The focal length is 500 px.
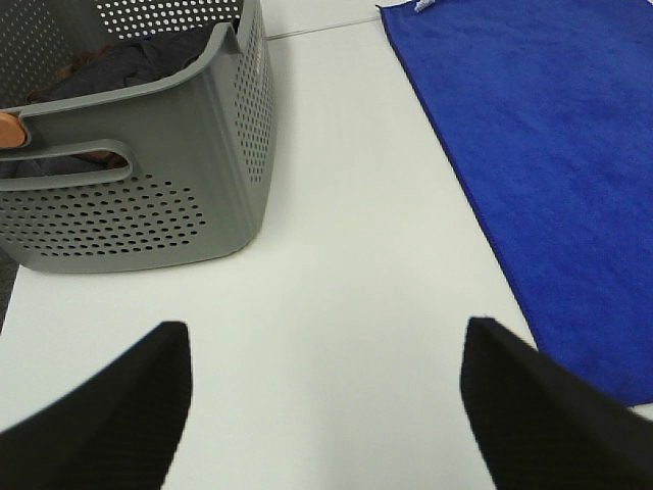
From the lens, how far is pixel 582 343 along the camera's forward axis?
37.3 cm

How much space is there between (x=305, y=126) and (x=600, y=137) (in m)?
0.31

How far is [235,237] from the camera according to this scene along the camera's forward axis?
44.6 centimetres

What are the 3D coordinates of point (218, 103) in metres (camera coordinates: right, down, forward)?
(-0.075, -0.084, 0.356)

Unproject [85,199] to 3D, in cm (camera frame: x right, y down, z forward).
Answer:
(-17.9, -1.7, 38.0)

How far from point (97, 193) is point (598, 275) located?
15.53 inches

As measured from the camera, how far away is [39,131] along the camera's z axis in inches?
12.75

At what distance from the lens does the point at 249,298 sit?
0.43 metres

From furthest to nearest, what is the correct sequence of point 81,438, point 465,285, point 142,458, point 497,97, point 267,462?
point 497,97, point 465,285, point 267,462, point 142,458, point 81,438

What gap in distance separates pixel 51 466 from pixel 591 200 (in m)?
0.48

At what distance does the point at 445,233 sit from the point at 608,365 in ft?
0.53

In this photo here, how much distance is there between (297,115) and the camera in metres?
0.59

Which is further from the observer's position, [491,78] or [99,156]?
[491,78]

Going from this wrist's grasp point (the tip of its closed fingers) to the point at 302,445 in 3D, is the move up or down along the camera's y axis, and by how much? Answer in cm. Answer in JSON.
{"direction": "down", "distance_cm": 12.2}

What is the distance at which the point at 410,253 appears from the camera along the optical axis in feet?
1.46

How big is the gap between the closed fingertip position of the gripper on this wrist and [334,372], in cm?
27.3

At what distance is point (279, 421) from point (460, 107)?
0.38 metres

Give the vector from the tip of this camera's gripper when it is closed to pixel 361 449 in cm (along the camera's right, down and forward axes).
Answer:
(2.5, 12.2, 22.3)

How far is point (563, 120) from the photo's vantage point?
0.53 meters

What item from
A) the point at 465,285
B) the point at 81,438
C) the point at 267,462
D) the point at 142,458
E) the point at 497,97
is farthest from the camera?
the point at 497,97

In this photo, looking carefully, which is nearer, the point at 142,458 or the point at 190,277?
the point at 142,458

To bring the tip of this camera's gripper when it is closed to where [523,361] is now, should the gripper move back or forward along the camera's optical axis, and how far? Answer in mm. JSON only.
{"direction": "back", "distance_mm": 26}

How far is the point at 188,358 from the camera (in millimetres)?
119

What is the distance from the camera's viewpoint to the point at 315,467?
34.0 cm

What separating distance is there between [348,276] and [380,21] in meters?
0.42

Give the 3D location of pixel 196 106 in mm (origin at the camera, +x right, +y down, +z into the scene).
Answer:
(-85, -77, 336)

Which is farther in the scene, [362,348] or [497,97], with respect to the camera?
[497,97]
